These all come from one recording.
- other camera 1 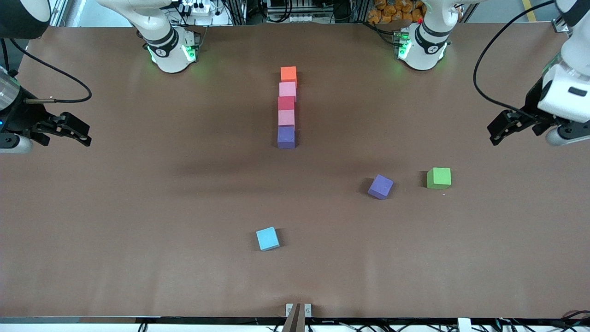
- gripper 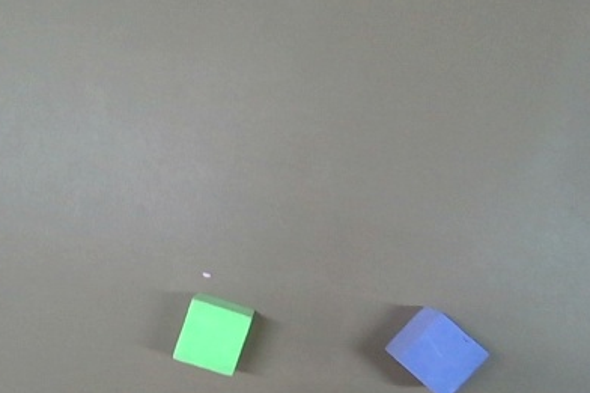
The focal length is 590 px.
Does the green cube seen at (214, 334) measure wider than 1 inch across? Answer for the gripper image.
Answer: Yes.
